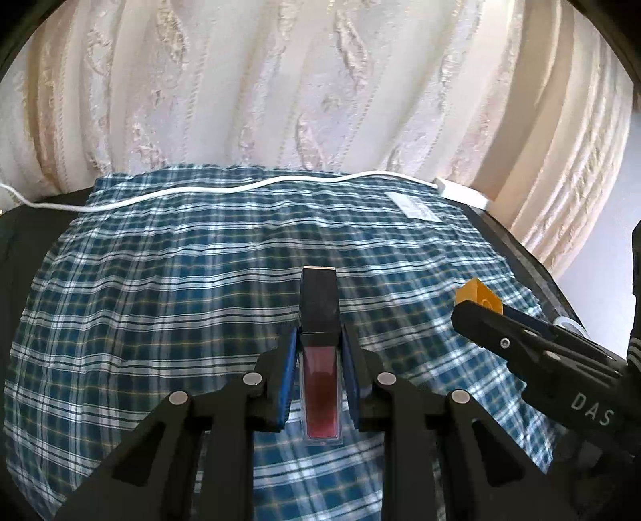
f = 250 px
Find the distance between the curtain at pixel <281, 80> and the camera. Round it. Reply in plain English. Answer: That's 0.26 m.
Find the distance between the checked cloth at pixel <160, 281> and the camera. Round it. Reply in plain English. Answer: That's 0.18 m.
Find the distance between the lip gloss tube at pixel <321, 381> and the camera. Round it. Reply in plain English. Answer: That's 0.10 m.
Find the distance between the spot at <365, 338> and the camera. Round it. Reply in plain English. Answer: That's 0.18 m.
Find the distance between the spot at <521, 263> and the camera. Round it. Reply in plain English. Answer: That's 0.35 m.
Find the distance between the spot at <363, 459> and the camera. Round it. Reply in plain English. Answer: That's 0.12 m.
dist the checked cloth at pixel <160, 281> to the curtain at pixel <281, 80>? Round it. Reply in plain English. Answer: Approximately 0.29 m.
Depth estimate for the spot at <260, 318>, please. Round it. Reply in plain English. Answer: Somewhere near 0.18 m.
